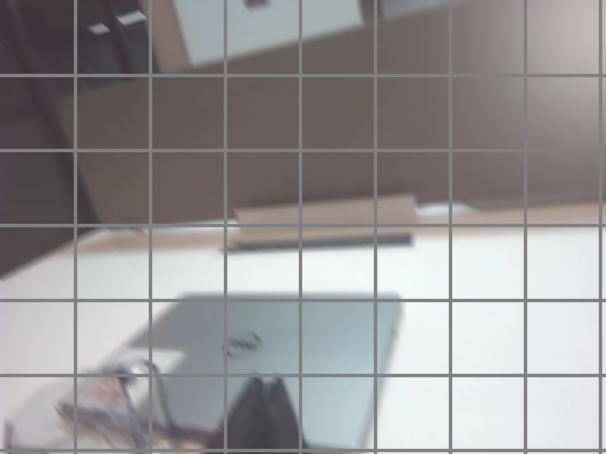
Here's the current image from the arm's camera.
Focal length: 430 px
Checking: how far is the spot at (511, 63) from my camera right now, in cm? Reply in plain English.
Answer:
The distance from the camera to the spot at (511, 63) is 64.8cm.
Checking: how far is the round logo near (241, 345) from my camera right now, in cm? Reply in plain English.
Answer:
The camera sees the round logo near (241, 345) at a depth of 48.1cm.
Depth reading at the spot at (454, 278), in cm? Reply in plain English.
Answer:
The spot at (454, 278) lies at roughly 56.6cm from the camera.
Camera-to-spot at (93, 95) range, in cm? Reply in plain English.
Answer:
The spot at (93, 95) appears at a camera distance of 93.3cm.
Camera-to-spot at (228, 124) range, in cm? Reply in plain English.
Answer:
From the lens, the spot at (228, 124) is about 84.8cm away.
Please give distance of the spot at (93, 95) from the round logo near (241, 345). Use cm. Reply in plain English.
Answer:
The distance separating the spot at (93, 95) and the round logo near (241, 345) is roughly 72.7cm.
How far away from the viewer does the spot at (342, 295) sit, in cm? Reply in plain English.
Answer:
The distance from the camera to the spot at (342, 295) is 54.1cm.
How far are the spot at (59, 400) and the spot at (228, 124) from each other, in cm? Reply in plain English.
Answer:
Straight-line distance, the spot at (59, 400) to the spot at (228, 124): 61.8cm.
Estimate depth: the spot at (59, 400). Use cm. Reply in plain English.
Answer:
The camera sees the spot at (59, 400) at a depth of 32.9cm.
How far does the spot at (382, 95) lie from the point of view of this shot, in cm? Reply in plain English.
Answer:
By my estimate, the spot at (382, 95) is 72.7cm from the camera.
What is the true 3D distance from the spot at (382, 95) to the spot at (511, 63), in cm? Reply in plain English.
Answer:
The distance of the spot at (382, 95) from the spot at (511, 63) is about 19.8cm.
